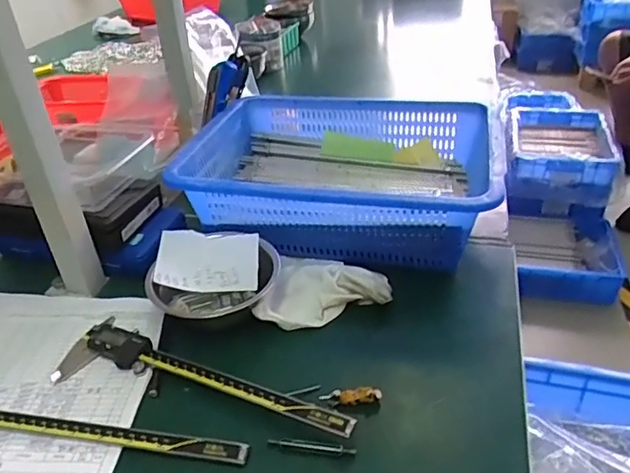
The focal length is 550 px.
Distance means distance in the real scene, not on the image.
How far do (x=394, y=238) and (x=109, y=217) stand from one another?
298 millimetres

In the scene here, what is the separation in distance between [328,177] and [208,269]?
0.640 feet

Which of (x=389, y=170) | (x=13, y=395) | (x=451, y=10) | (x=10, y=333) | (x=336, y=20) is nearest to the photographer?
(x=13, y=395)

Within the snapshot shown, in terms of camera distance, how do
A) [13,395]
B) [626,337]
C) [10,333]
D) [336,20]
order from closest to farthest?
[13,395], [10,333], [626,337], [336,20]

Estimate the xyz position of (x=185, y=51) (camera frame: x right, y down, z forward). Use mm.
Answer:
(-169, -241, 716)

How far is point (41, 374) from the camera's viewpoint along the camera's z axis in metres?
0.500

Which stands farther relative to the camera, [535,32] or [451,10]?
[535,32]

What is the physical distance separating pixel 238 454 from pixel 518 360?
24.6 cm

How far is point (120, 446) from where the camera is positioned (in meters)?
0.433

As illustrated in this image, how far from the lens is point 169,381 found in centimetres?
48.4

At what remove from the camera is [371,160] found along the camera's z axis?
2.242 feet

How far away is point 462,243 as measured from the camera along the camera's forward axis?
21.39 inches

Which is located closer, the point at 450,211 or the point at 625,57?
the point at 450,211

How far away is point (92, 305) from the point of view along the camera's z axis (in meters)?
0.567

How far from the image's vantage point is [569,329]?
4.951 ft

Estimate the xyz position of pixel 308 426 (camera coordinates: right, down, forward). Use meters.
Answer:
(-0.005, 0.146, 0.426)

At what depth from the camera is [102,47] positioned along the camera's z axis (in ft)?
4.181

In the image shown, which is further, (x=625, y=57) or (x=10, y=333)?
(x=625, y=57)

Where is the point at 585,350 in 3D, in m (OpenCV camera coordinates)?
(0.725, 0.305, 1.499)

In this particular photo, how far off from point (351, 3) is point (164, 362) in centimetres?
191.6

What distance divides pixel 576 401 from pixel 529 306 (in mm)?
889

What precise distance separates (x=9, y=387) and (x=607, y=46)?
174.5cm

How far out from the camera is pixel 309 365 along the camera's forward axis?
53.1 cm
